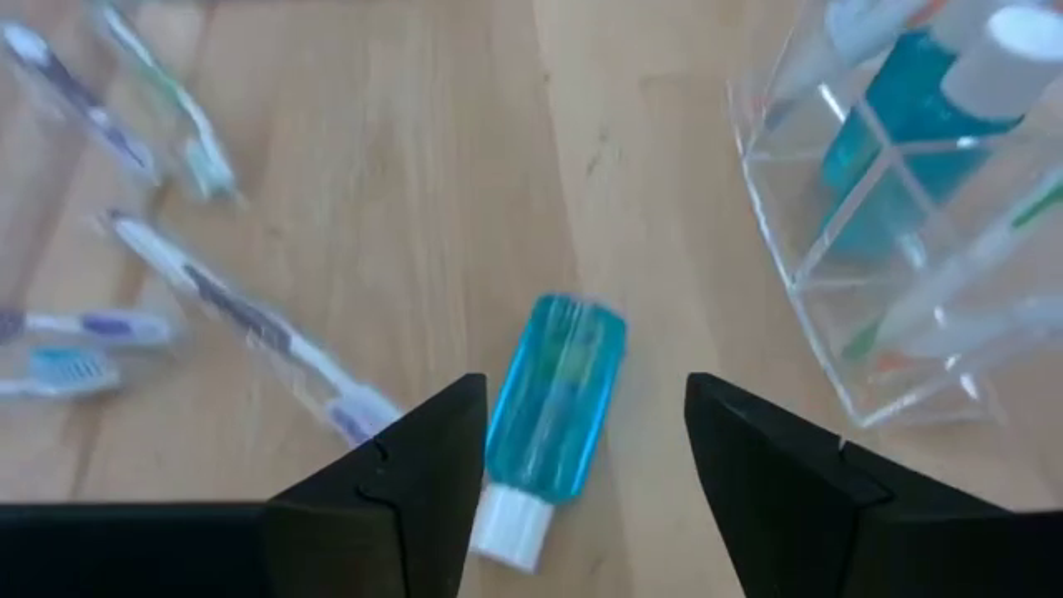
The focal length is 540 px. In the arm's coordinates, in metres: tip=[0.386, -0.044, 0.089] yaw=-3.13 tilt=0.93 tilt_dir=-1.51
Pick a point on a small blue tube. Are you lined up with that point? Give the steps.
Small blue tube: at (553, 404)
Going straight down, the gripper lands at: (581, 479)
Error right in the picture ≈ -0.008 m
Error up in the picture ≈ 0.023 m
Picture right, in the arm's axes = (cos(yaw), sin(yaw)) = (cos(-3.13), sin(-3.13)) = (-1.000, -0.012)
Picture up, in the arm's axes = (-sin(yaw), cos(yaw)) = (0.012, -1.000)
Move = error right × picture right + error up × picture up = -0.008 × (-1.000, -0.012) + 0.023 × (0.012, -1.000) = (0.008, -0.023) m
New position = tip + move = (0.386, -0.044) + (0.008, -0.023) = (0.394, -0.067) m
Length of the move = √(0.008² + (-0.023)²) = 0.024 m
Lined up (within 0.02 m)? 0.024 ≥ 0.02, so no
